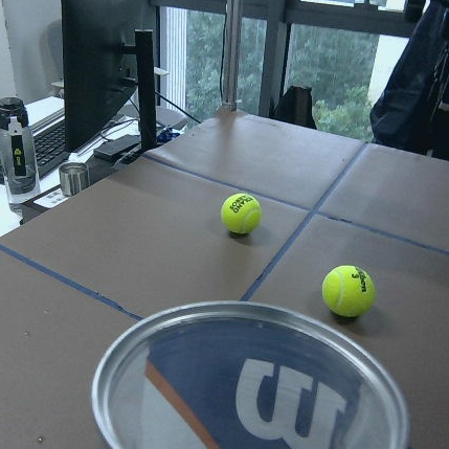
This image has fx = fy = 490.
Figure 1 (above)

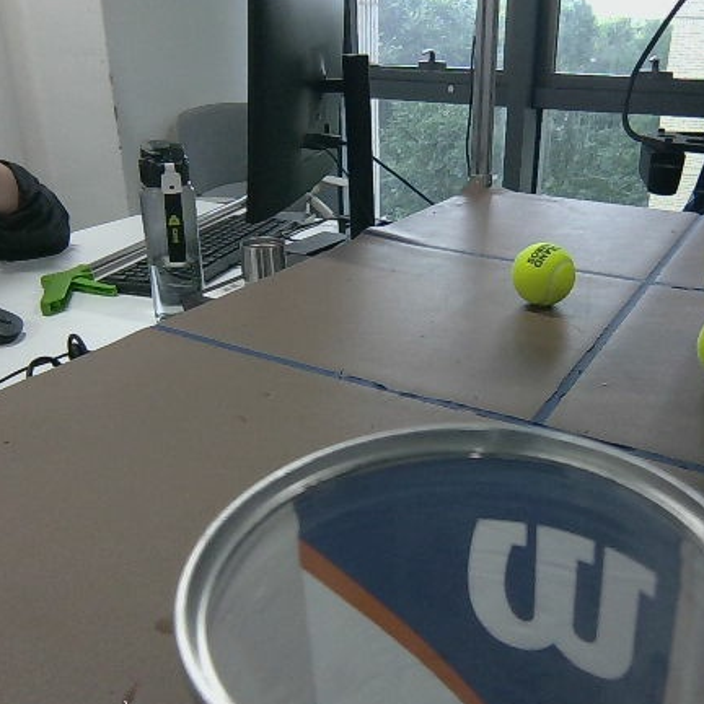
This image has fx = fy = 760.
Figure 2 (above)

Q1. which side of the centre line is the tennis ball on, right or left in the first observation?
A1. right

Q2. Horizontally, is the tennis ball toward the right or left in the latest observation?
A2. right

